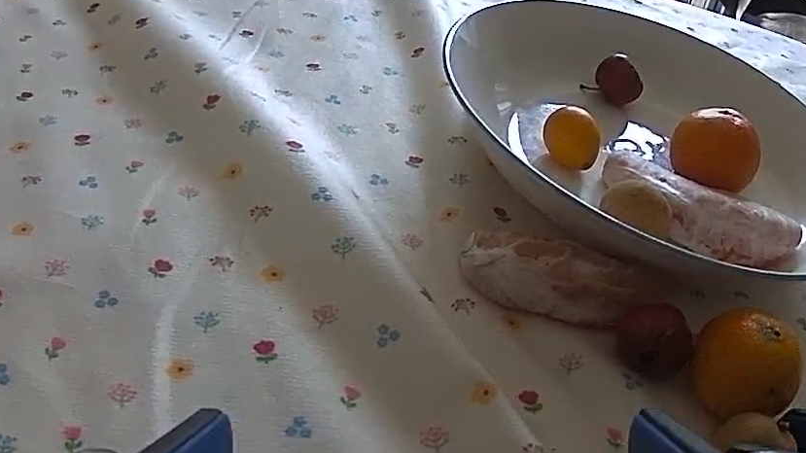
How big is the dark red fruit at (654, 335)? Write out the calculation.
Real size ≈ 2.5 cm
Edges: (654, 303), (654, 379)
Size in pixels = 379 − 303 = 76 px
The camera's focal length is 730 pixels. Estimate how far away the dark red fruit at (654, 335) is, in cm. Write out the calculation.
Depth = focal length × real size / size in pixels = 730 × 2.5 / 76 = 24.0 cm
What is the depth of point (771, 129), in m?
0.34
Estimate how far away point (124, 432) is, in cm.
17.5
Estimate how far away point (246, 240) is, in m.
0.24
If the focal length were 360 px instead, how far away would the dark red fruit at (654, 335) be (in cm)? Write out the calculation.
Depth = focal length × real size / size in pixels = 360 × 2.5 / 76 = 11.8 cm
